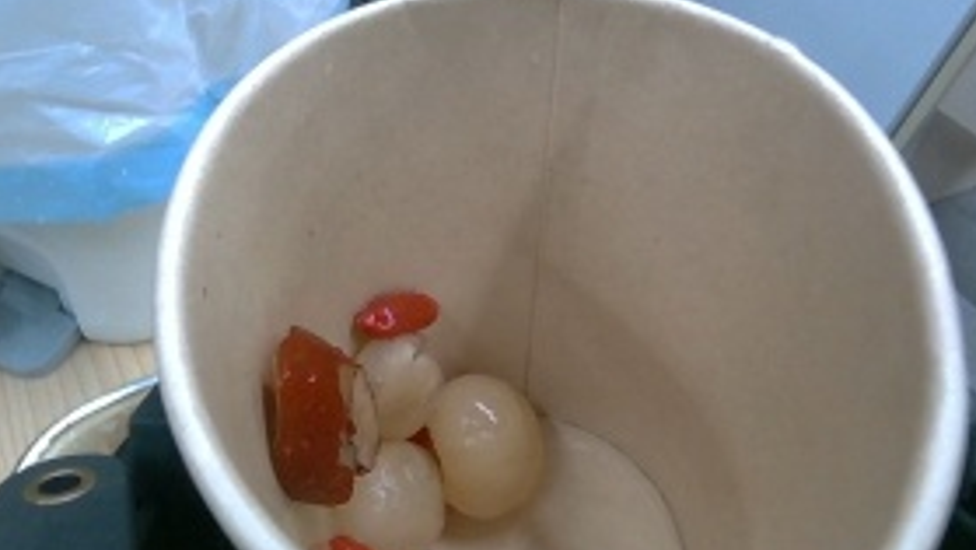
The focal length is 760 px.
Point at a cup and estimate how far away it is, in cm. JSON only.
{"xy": [708, 250], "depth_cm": 11.8}
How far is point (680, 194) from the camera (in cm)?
11.9
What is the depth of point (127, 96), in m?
0.275
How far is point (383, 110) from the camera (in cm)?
11.0
